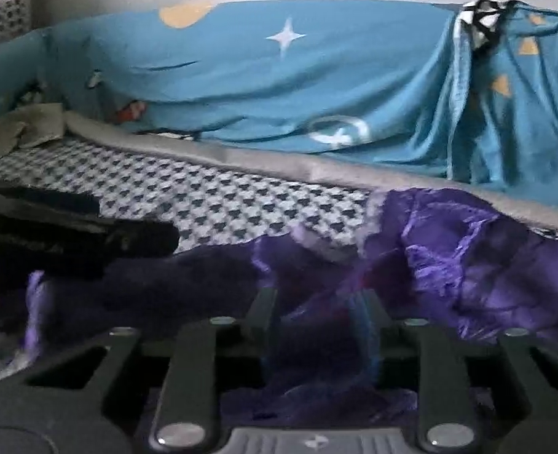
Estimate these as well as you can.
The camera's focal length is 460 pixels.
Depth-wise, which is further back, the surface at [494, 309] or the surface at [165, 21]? surface at [165, 21]
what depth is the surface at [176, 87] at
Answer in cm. 57.3
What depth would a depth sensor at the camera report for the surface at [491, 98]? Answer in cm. 36.7
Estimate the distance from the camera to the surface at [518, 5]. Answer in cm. 35.7
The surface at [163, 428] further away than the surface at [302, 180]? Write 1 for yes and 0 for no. 0
